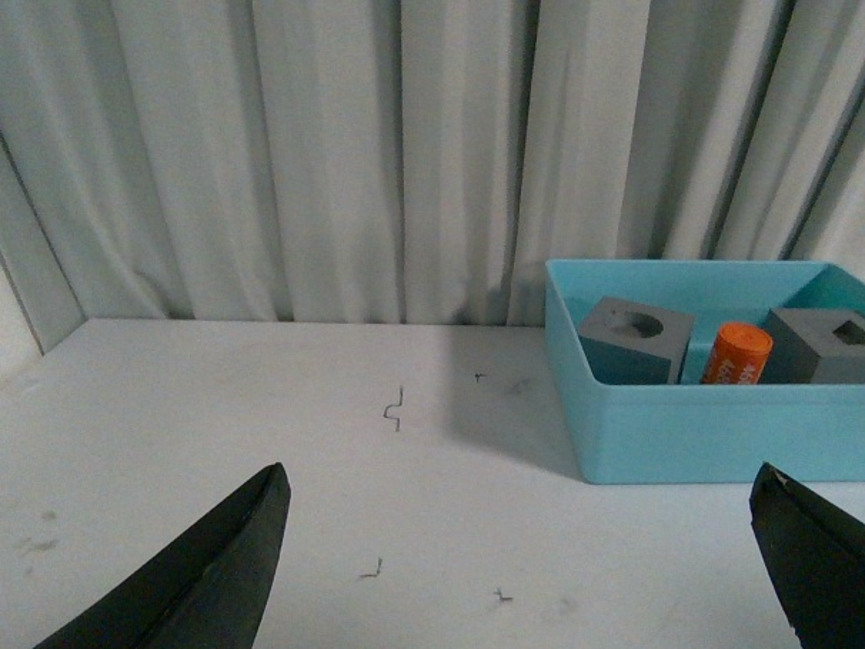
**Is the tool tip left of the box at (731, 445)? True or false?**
true

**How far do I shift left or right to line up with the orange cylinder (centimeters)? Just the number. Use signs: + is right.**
22.1

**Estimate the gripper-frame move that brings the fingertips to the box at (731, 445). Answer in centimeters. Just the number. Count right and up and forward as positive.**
[20.5, -21.4, 26.6]

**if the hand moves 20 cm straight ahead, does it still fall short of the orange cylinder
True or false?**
true

